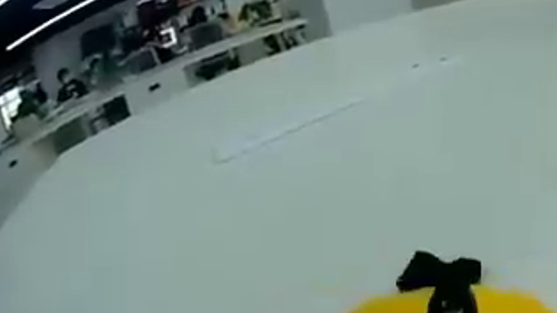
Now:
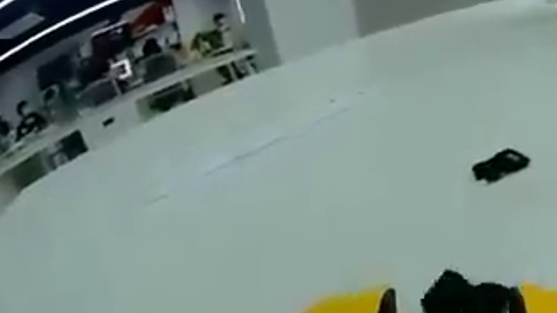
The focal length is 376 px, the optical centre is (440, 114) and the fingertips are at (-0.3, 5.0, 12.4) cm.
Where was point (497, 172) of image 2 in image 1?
out of view
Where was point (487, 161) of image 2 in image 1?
out of view
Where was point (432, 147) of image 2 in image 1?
[524, 119]
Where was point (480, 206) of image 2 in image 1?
out of view
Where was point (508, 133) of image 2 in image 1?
out of view
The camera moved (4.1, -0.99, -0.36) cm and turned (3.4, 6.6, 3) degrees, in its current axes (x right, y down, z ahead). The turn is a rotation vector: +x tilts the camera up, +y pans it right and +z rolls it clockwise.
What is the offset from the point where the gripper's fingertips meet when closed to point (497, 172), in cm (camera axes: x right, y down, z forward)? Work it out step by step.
In image 1: out of view, so can't triangulate
Estimated depth ~ 21.0 cm
Right of the camera = (x - centre x) * depth / focal length = (497 - 440) * 21.0 / 376 = 3.2 cm
Down from the camera = (y - centre y) * depth / focal length = (172 - 114) * 21.0 / 376 = 3.2 cm
Offset = (right, down, depth) - fingertips = (3.2, 3.2, 21.0) - (-0.3, 5.0, 12.4) = (3.5, -1.8, 8.6) cm
Between the fingers? no
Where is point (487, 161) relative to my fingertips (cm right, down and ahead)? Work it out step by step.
In image 1: out of view, so can't triangulate
Estimated depth ~ 22.2 cm
Right of the camera = (x - centre x) * depth / focal length = (487 - 440) * 22.2 / 376 = 2.8 cm
Down from the camera = (y - centre y) * depth / focal length = (161 - 114) * 22.2 / 376 = 2.8 cm
Offset = (right, down, depth) - fingertips = (2.8, 2.8, 22.2) - (-0.3, 5.0, 12.4) = (3.1, -2.2, 9.8) cm
Between the fingers? no
